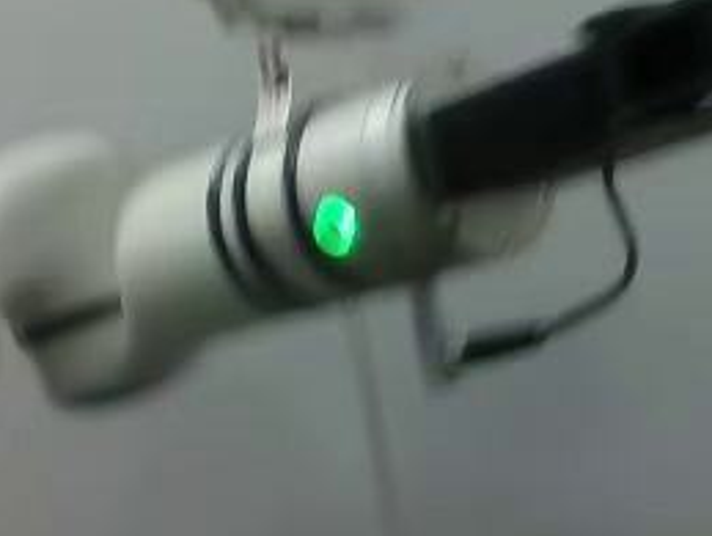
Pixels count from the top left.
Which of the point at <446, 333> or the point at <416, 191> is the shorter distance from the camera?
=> The point at <416, 191> is nearer the lens.
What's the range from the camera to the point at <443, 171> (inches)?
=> Approximately 16.8in.
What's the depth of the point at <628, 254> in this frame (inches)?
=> The depth is 29.4in.
